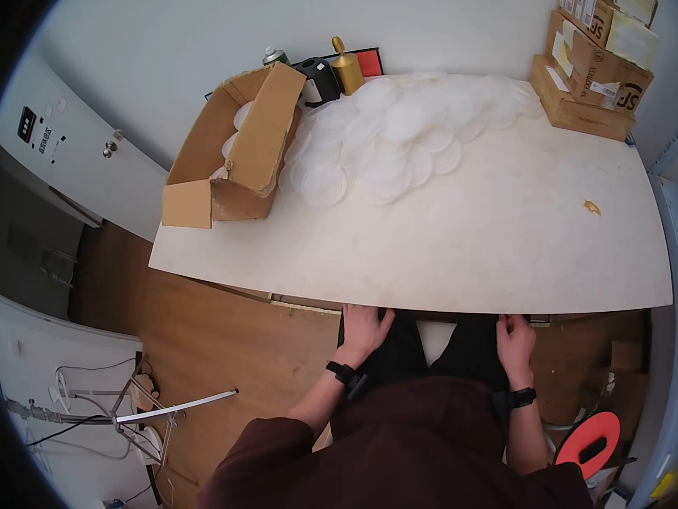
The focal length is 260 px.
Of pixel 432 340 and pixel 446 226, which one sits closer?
pixel 446 226

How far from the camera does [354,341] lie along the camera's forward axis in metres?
0.523

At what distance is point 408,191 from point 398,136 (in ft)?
0.369

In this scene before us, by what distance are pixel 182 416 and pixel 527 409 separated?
1990mm

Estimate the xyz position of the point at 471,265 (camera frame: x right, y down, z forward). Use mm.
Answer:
(213, 20, 383)

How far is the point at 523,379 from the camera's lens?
0.362 meters

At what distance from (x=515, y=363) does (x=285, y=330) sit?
105.9 centimetres

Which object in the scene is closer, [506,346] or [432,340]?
[506,346]

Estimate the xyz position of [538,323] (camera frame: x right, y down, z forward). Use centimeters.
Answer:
(86.4, 31.6, 86.4)

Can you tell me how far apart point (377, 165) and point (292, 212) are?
0.622 ft

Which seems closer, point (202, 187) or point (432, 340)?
point (202, 187)

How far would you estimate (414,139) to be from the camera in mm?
440

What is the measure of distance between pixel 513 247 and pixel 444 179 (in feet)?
0.575

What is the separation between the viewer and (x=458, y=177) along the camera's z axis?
1.392 ft

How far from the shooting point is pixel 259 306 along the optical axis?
126.0 cm

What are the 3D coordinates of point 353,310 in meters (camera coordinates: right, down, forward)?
(0.030, 0.122, 0.561)

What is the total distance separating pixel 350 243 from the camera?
462mm

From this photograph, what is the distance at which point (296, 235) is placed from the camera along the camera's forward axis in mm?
499

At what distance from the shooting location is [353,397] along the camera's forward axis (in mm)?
479

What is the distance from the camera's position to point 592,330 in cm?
64.8

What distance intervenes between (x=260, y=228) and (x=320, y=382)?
0.333 meters
